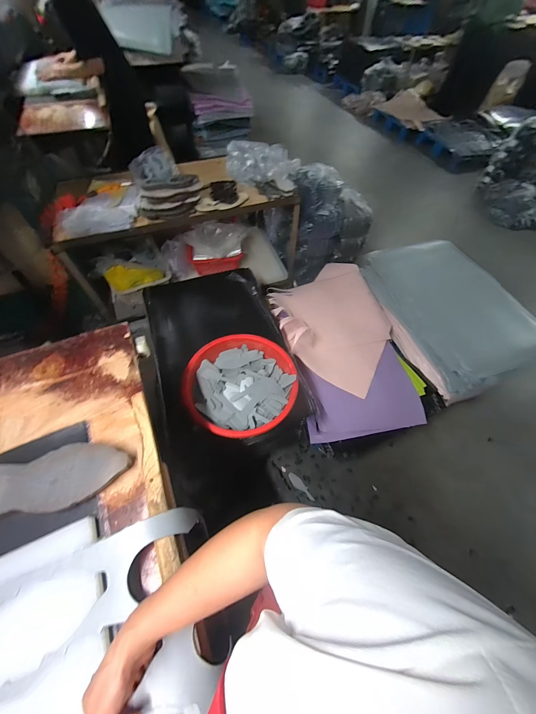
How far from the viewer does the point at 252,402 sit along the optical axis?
3.005ft

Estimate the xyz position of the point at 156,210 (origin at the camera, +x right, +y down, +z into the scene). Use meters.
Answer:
(-0.531, -0.694, 1.273)

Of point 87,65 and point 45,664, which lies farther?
point 87,65

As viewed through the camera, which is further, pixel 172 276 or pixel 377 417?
pixel 172 276

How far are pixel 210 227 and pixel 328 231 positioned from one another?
72.1 centimetres

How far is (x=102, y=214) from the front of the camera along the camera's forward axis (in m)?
1.12

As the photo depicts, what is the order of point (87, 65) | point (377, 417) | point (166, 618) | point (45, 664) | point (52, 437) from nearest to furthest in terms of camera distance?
point (166, 618)
point (45, 664)
point (52, 437)
point (377, 417)
point (87, 65)

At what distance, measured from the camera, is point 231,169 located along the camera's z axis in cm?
137.2

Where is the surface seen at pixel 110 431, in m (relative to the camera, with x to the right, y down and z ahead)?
(-0.322, 0.153, 0.550)

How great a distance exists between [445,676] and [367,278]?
1682 millimetres

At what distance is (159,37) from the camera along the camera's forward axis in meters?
1.80

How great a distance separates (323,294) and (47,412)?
4.226 ft

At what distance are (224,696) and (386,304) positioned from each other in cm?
156.7

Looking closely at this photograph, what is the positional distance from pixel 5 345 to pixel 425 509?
2.28 metres

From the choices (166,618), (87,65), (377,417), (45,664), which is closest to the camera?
(166,618)

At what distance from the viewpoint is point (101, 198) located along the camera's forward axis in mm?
1284

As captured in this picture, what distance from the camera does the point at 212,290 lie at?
1320 millimetres

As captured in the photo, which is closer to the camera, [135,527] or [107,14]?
[135,527]

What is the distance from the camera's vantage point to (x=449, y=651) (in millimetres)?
122

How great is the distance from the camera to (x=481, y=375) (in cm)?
122.7

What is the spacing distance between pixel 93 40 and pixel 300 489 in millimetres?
2367

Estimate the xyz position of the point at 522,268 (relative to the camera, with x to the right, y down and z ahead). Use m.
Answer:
(1.816, -0.634, 1.911)

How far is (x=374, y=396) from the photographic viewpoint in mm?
1249
